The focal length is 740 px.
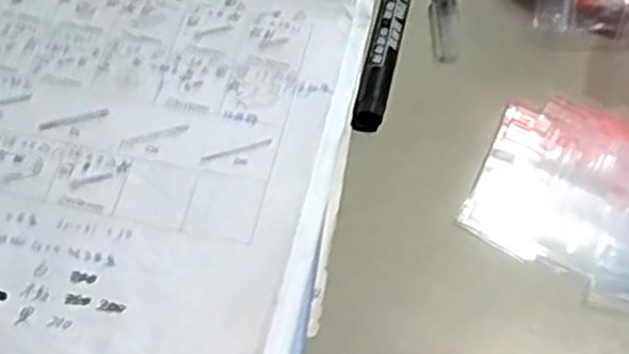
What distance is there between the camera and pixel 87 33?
0.391m

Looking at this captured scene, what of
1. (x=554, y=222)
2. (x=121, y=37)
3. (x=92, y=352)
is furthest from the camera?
(x=121, y=37)

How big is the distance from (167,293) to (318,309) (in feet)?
0.222

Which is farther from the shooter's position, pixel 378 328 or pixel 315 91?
pixel 315 91

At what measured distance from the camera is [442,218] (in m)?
0.358

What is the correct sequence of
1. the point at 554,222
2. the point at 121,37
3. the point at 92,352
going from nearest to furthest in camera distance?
the point at 92,352 → the point at 554,222 → the point at 121,37

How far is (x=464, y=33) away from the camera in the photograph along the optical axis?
409 mm

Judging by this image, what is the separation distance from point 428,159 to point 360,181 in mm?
37

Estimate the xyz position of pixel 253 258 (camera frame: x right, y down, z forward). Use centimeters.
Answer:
(-2.8, 3.7, 33.3)

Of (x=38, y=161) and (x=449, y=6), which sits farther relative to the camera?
(x=449, y=6)

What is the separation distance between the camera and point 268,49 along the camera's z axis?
15.45 inches

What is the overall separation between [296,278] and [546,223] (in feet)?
0.392

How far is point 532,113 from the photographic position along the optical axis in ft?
1.237

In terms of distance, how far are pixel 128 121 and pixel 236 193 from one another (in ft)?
0.226

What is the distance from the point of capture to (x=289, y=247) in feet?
1.098

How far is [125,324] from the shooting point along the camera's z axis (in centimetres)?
31.5

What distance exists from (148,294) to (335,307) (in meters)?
0.084

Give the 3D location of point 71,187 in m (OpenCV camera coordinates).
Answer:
(-0.116, 0.005, 0.349)

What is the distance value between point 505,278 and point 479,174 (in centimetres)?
5.4

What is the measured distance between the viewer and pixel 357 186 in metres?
0.362

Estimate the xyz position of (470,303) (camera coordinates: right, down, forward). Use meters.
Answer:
(0.071, 0.058, 0.338)

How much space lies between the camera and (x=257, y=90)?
1.242 feet
